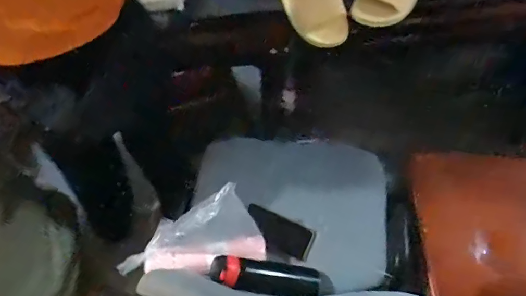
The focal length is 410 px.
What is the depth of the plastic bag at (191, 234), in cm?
83.4
